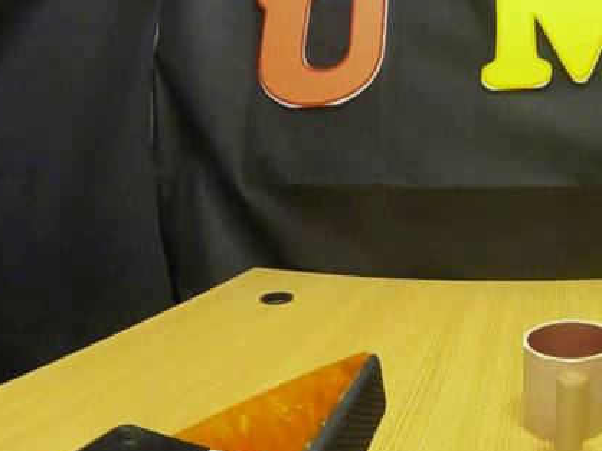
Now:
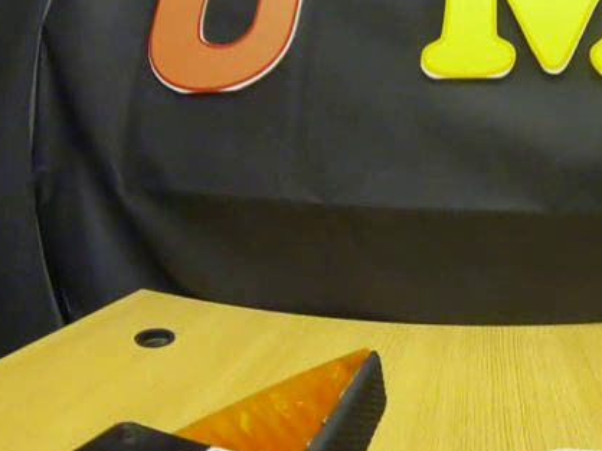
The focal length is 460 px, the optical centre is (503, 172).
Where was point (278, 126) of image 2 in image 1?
[374, 129]
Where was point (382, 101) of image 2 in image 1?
[453, 108]
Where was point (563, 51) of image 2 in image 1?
[587, 65]
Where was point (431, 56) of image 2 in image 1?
[488, 74]
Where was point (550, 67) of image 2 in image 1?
[578, 77]
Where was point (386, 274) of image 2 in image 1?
[462, 239]
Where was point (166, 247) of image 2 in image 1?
[279, 229]
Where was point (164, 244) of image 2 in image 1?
[277, 226]
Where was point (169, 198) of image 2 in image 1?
[281, 189]
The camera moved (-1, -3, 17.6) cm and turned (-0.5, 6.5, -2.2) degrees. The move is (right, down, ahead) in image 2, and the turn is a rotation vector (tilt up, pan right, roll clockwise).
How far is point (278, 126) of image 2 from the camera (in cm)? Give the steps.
Same point in image 1: (374, 129)
Lens distortion: too large to triangulate
Estimated depth ~ 50.5 cm
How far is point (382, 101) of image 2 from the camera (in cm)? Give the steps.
Same point in image 1: (453, 108)
Lens distortion: too large to triangulate
Estimated depth ~ 50.9 cm
